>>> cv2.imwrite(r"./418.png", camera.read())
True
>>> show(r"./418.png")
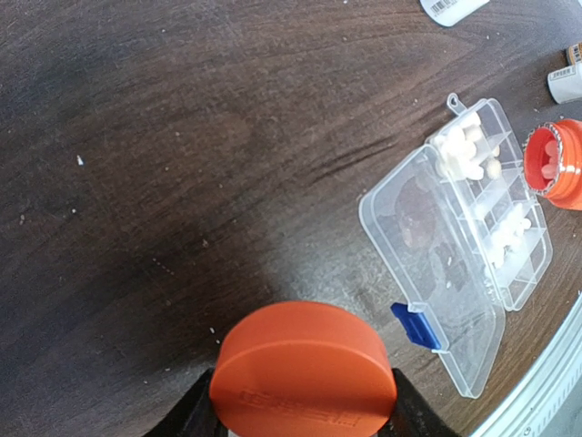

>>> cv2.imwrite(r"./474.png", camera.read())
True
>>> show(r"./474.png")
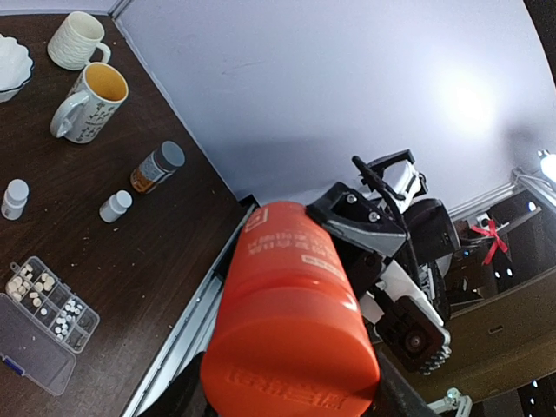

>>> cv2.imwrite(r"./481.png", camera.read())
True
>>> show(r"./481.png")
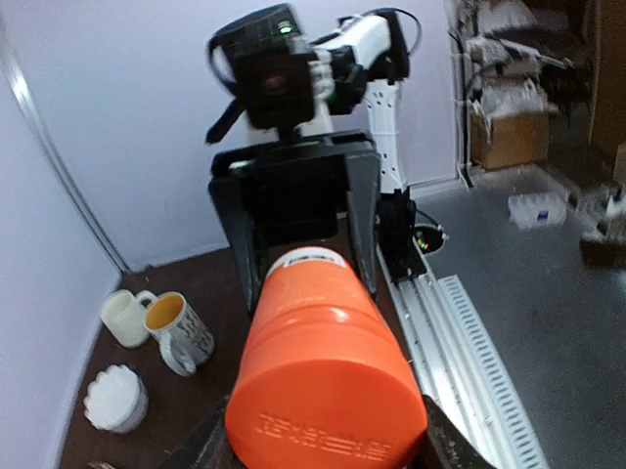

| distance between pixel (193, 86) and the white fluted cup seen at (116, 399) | 0.658 metres. |
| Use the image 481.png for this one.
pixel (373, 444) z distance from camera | 0.070 metres. |
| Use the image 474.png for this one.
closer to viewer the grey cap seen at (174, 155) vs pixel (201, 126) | The grey cap seen at (174, 155). |
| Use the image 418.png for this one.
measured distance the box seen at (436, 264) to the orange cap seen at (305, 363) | 0.120 metres. |
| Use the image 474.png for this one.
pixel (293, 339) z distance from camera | 0.065 metres. |
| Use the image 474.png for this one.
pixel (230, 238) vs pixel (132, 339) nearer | Pixel (132, 339). |
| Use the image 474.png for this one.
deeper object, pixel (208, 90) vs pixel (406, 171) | Pixel (208, 90). |
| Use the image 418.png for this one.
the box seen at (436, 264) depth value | 0.159 metres. |
